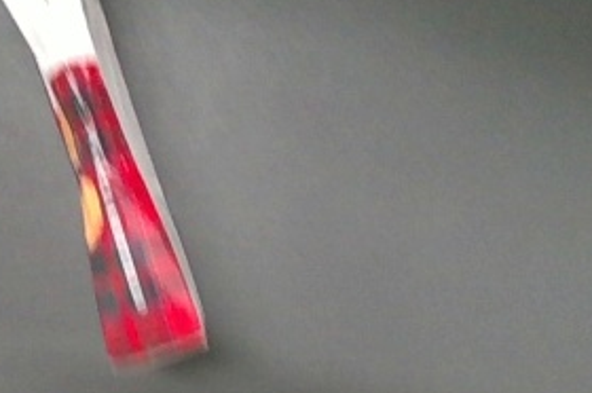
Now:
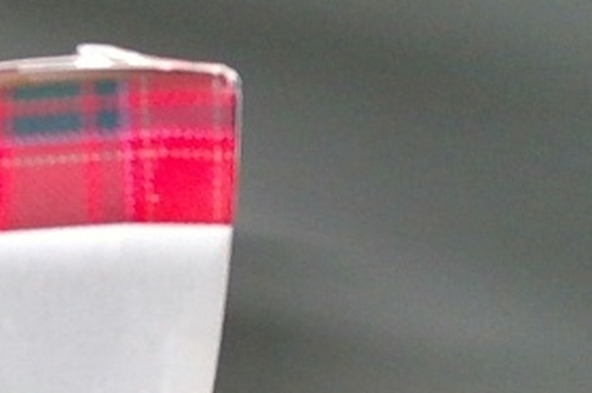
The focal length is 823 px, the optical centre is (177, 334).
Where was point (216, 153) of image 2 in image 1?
moved
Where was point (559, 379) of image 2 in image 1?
out of view
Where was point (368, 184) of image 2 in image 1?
out of view
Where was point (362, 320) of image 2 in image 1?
[502, 112]
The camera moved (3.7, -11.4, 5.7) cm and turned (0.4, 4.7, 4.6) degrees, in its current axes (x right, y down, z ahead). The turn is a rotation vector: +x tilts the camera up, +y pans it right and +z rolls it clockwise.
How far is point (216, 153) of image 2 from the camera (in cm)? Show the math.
Match in image 1: it moved, so can't triangulate
Depth ≈ 11.1 cm
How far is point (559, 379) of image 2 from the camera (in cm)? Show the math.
Match in image 1: out of view, so can't triangulate
Depth ≈ 37.3 cm
